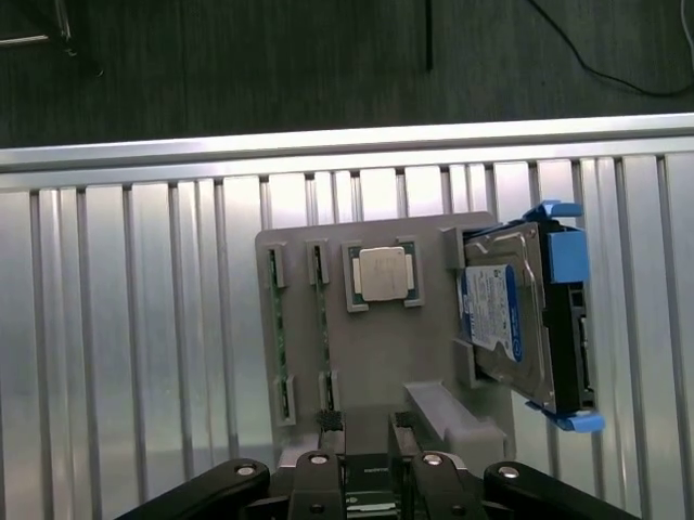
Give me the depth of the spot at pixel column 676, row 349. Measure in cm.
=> 38 cm
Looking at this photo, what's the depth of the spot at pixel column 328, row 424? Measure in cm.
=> 14 cm
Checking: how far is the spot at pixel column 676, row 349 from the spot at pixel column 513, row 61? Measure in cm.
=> 114 cm
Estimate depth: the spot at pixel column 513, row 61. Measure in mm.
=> 1270 mm
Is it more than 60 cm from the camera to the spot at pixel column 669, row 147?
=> no
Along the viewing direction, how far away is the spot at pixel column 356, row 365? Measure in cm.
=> 36 cm
